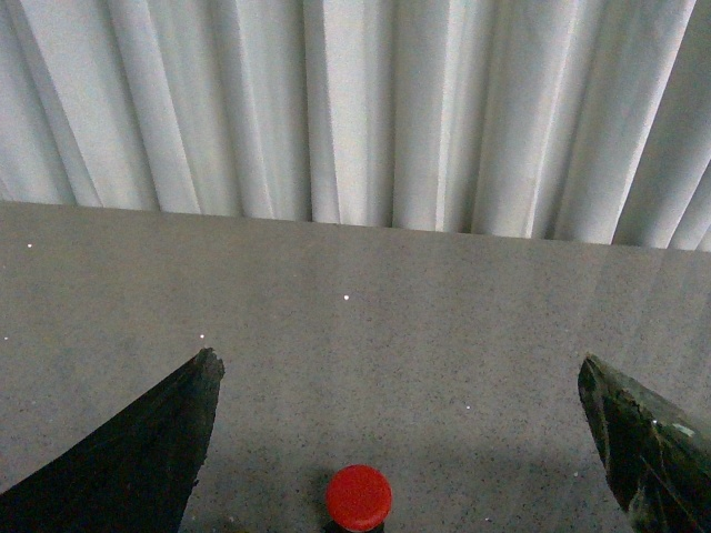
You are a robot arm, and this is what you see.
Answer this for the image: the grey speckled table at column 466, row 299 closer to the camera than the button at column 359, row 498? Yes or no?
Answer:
No
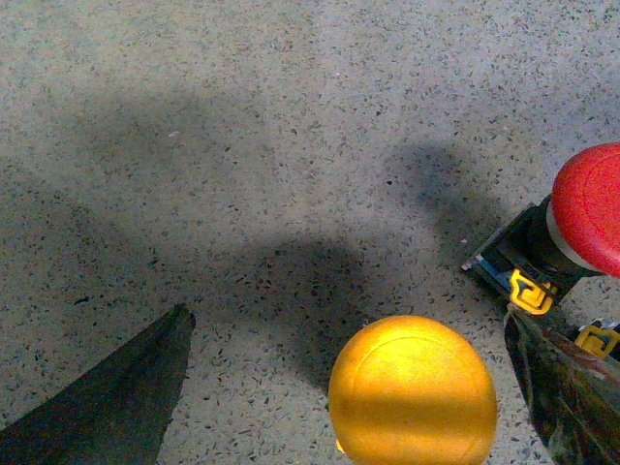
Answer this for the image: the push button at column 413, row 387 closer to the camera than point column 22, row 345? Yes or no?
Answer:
Yes
